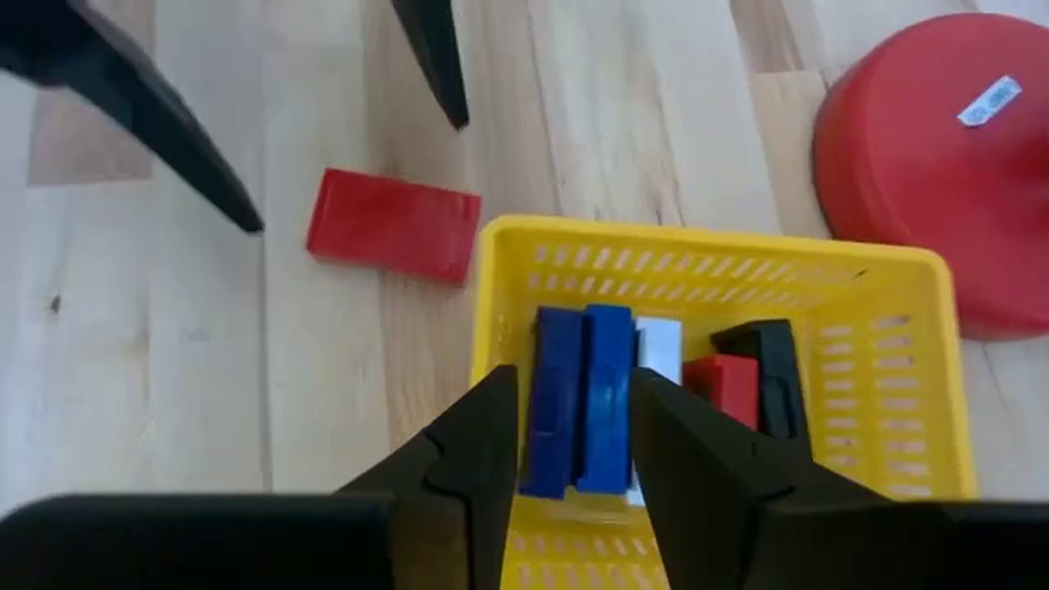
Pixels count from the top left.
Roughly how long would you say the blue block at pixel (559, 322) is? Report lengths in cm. approx. 6.1 centimetres
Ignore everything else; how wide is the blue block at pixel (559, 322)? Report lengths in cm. approx. 1.5 centimetres
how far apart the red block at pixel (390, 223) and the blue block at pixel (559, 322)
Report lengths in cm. approx. 7.7 centimetres
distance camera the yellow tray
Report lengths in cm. approx. 19.5 centimetres
